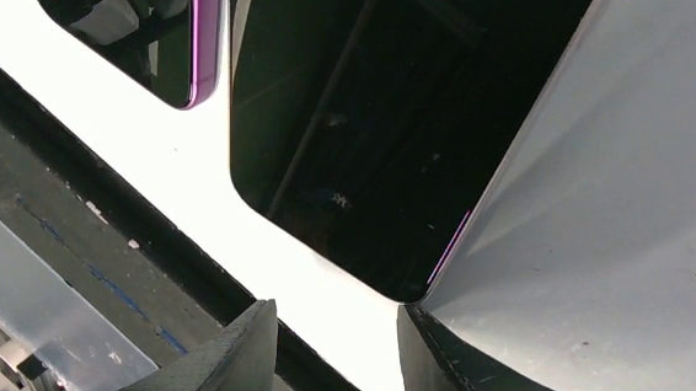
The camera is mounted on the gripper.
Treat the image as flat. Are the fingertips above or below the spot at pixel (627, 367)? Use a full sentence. The fingertips appear above the spot at pixel (627, 367) in the image.
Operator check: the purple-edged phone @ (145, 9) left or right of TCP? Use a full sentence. With respect to the fingers, the purple-edged phone @ (145, 9) is located on the left.
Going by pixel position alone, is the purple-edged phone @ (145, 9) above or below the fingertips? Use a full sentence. The purple-edged phone @ (145, 9) appears above the fingertips in the image.
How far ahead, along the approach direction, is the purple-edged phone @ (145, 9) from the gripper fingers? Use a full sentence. Along where the gripper points, the separation between its tips and the purple-edged phone @ (145, 9) is 0.047 metres.
